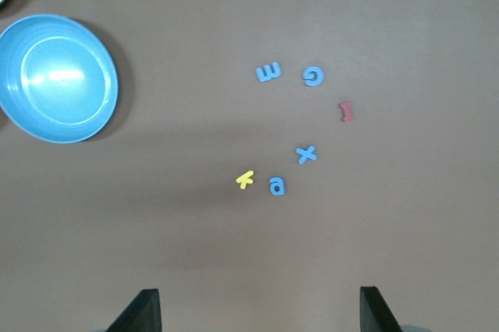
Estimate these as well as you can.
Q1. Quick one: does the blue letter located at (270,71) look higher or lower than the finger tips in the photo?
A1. Higher.

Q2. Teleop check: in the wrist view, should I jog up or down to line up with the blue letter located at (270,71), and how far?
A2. 17cm up.

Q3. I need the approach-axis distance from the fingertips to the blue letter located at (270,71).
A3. 41cm.

